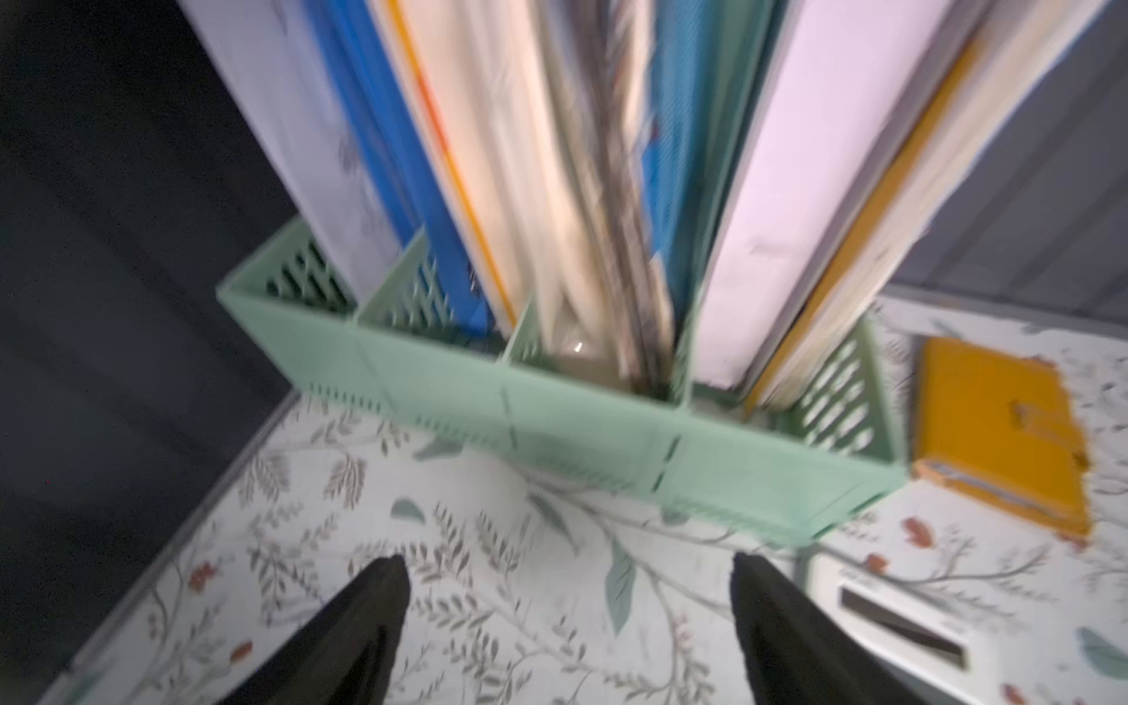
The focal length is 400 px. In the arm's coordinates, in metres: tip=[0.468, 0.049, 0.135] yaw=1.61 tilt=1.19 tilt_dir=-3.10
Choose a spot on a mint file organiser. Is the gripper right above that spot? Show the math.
Mint file organiser: pixel (549, 420)
Going straight down, the gripper lands at: (564, 647)
Error right in the image ≈ -0.007 m
Error up in the image ≈ 0.078 m
Image right, in the arm's axes = (cos(yaw), sin(yaw)) = (cos(1.61), sin(1.61)) = (-0.039, 0.999)
Image up, in the arm's axes = (-sin(yaw), cos(yaw)) = (-0.999, -0.039)
Move = error right × image right + error up × image up = -0.007 × (-0.039, 0.999) + 0.078 × (-0.999, -0.039) = (-0.078, -0.010) m
Goal = tip + move = (0.468, 0.049) + (-0.078, -0.010) = (0.390, 0.039) m
Length of the move = √((-0.078)² + (-0.010)²) = 0.079 m
Lined up (within 0.02 m)? 0.079 ≥ 0.02, so no
